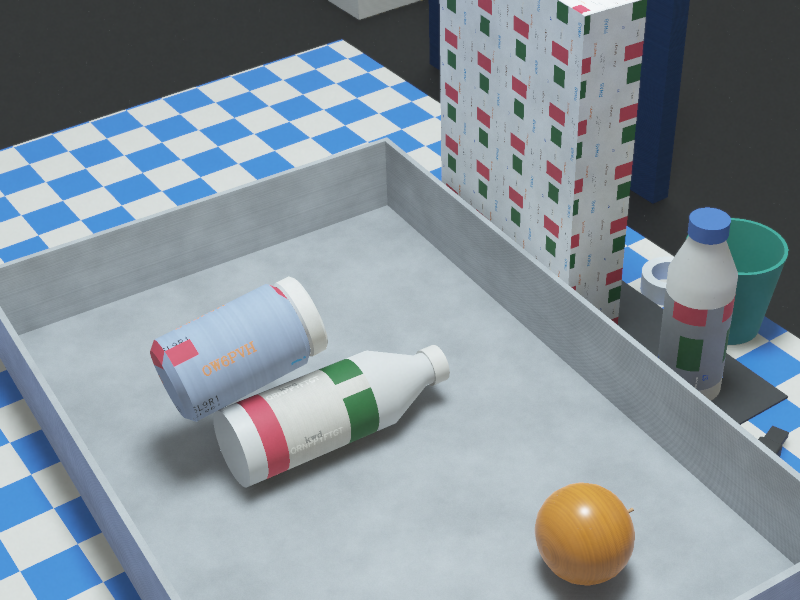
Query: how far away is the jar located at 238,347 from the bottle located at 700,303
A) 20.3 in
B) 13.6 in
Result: B
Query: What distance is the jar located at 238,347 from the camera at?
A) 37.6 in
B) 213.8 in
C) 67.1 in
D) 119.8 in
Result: A
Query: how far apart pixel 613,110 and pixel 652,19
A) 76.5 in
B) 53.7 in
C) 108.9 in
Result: B
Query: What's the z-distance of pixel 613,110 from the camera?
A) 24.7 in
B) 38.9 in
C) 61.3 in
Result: B
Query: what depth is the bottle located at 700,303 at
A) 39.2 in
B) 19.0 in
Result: A
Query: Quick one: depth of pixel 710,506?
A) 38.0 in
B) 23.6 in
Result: A
